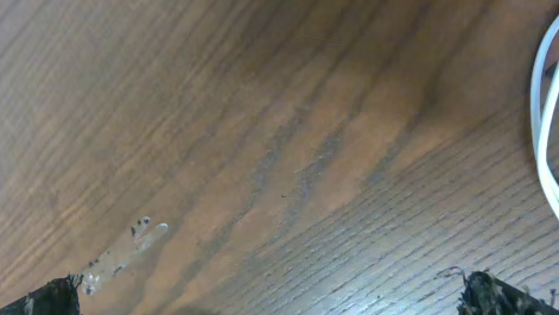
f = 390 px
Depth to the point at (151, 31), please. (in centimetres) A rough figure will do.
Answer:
20 cm.
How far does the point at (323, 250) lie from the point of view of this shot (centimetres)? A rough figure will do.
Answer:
18 cm.
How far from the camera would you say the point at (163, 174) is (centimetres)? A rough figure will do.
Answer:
21 cm.
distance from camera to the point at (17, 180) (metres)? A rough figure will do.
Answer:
0.25 m.
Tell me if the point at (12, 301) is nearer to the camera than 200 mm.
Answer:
No.
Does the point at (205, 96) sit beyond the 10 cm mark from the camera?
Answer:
Yes.
